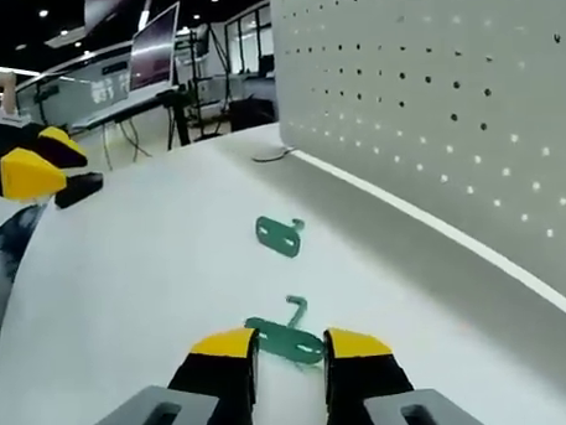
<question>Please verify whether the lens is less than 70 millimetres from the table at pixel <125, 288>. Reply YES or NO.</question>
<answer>NO</answer>
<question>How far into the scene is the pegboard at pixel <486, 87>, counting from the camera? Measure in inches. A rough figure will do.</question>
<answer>The camera is separated from the pegboard at pixel <486, 87> by 5 inches.</answer>
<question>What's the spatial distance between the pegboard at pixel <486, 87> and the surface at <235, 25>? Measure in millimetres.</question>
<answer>distance from the pegboard at pixel <486, 87> to the surface at <235, 25> is roughly 6116 millimetres</answer>
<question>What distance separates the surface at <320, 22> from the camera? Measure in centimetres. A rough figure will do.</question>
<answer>The distance from the camera to the surface at <320, 22> is 23 centimetres.</answer>
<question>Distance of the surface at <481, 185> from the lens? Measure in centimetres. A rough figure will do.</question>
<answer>The surface at <481, 185> sits 16 centimetres from the camera.</answer>
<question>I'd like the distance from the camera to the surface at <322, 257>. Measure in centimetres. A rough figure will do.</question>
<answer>The surface at <322, 257> appears at a camera distance of 19 centimetres.</answer>
